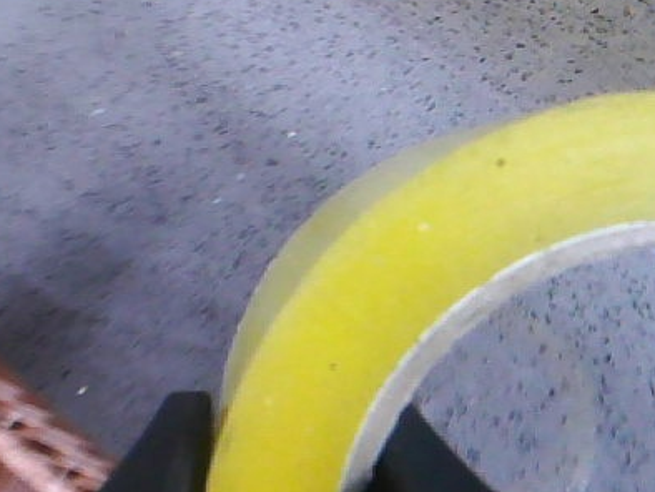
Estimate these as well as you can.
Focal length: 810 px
What's the range from the camera to point (x=589, y=343)? Round it.
Answer: approximately 11 inches
how far away is point (x=549, y=238) from the camera in this shot
Round it.
Answer: approximately 3 inches
Checking: how far is point (x=549, y=238) from point (x=589, y=343)? Round it.
Answer: approximately 8 inches
Range to point (x=504, y=180)? Round it.
Answer: approximately 3 inches
Less than 1.4 inches from the camera: is that where point (x=364, y=251) is? Write 1 for yes and 0 for no.
Answer: 0
